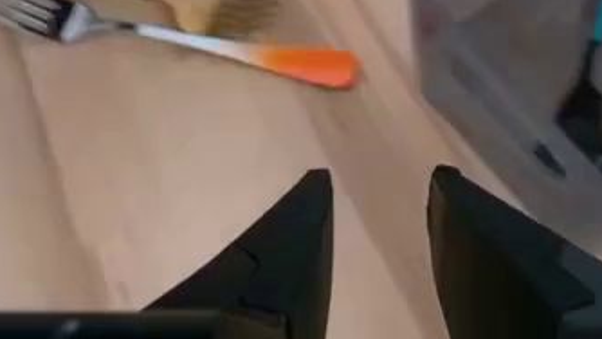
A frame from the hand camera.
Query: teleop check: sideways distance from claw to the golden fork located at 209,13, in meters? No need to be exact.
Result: left: 0.07
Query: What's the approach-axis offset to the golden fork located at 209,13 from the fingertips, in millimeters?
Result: 198
